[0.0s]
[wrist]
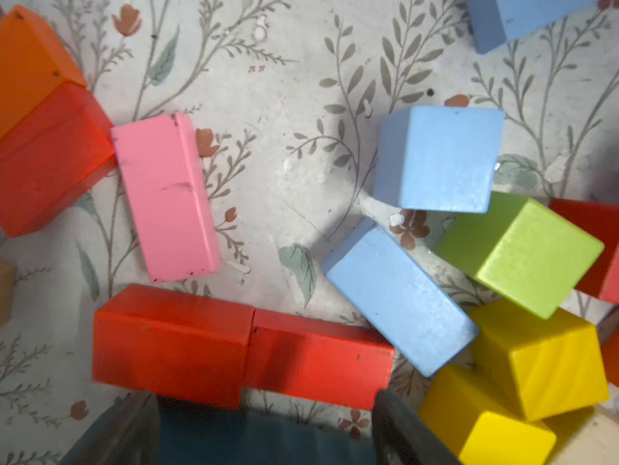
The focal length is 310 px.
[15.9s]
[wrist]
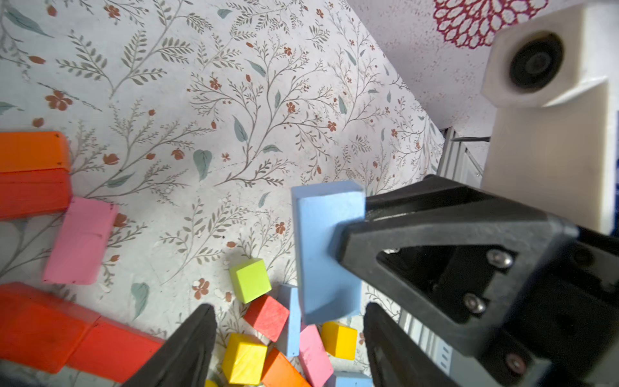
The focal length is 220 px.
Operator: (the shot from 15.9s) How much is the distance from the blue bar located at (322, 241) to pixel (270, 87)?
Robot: 25.1 centimetres
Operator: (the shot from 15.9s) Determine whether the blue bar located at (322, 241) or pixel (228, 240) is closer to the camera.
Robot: the blue bar located at (322, 241)
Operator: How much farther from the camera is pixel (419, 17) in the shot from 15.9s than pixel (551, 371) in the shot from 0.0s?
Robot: 35.6 centimetres
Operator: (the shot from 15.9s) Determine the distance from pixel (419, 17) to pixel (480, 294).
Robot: 59.6 centimetres
